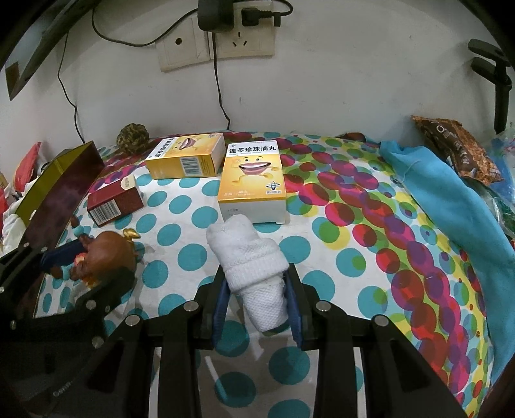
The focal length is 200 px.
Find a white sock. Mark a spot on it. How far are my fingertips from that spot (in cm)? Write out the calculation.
Where the fingertips would meet: pixel (258, 272), depth ≈ 12.9 cm
White sock: pixel (253, 263), depth ≈ 9.7 cm
Forward = object depth - fingertip depth = 9.7 - 12.9 = -3.2 cm
Right of the fingertips ≈ -0.3 cm
Down from the fingertips ≈ -1.4 cm
Straight-line distance = sqrt(forward^2 + right^2 + down^2) = sqrt((-3.2)^2 + (-0.3)^2 + (-1.4)^2) = 3.5 cm
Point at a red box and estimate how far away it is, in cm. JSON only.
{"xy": [118, 199], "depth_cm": 16.2}
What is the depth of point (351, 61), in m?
0.17
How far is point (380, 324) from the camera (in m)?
0.06
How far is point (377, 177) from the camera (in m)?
0.19
